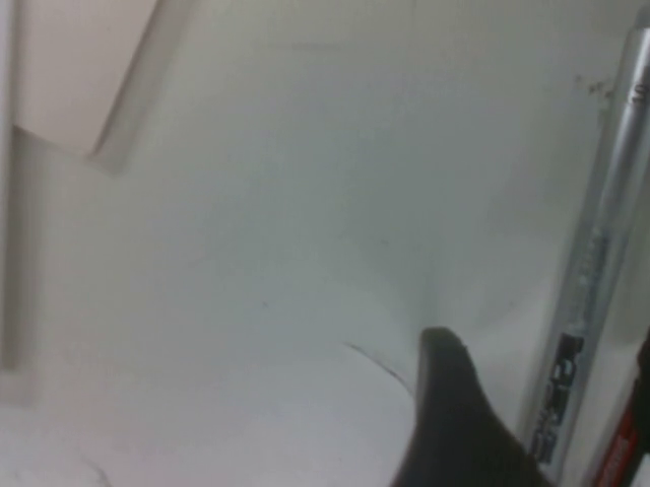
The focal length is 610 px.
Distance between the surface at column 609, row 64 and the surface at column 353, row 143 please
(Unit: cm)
~6.1 centimeters.

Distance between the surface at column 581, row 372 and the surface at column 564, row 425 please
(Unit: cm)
~1.5 centimeters.

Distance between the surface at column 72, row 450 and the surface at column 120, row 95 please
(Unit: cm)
~9.1 centimeters.

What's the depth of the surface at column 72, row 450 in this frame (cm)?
~16.0 centimeters.

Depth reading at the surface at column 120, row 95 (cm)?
~14.4 centimeters.

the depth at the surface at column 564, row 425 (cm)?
~15.8 centimeters.

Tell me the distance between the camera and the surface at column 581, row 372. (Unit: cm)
~15.3 centimeters.

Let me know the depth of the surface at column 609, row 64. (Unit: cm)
~14.2 centimeters.

